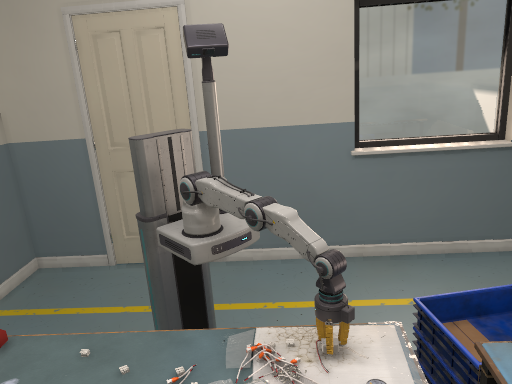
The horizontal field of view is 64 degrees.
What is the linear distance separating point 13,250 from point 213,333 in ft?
8.926

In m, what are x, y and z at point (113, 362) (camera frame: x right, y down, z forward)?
(-0.403, 0.482, 1.164)

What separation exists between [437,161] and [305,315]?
5.086 ft

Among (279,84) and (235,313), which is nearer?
(235,313)

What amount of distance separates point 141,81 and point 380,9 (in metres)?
2.821

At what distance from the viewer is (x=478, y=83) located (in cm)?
459.5

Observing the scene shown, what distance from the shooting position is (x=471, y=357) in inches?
49.89

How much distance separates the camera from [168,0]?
2.896m

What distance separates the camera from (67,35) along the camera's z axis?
9.866ft

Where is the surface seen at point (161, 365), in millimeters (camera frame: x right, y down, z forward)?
(-261, 479, 1138)

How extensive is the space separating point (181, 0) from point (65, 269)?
2380mm

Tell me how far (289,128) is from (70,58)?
1708 mm

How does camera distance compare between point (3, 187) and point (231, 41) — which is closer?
point (231, 41)

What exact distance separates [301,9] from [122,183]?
190.2 cm

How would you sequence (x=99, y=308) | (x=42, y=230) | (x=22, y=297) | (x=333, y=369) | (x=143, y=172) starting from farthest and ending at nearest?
(x=42, y=230) → (x=22, y=297) → (x=99, y=308) → (x=143, y=172) → (x=333, y=369)

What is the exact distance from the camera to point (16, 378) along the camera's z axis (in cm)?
112.9

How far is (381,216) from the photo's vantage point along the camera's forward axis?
10.738 ft

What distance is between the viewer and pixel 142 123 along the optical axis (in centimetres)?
317.8

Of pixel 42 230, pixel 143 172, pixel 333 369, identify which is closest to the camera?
pixel 333 369

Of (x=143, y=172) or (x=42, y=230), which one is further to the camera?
(x=42, y=230)

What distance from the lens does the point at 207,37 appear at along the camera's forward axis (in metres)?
1.457

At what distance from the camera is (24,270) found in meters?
3.394

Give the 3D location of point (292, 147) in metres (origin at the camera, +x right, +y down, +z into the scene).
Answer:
(0.280, -0.341, 3.157)
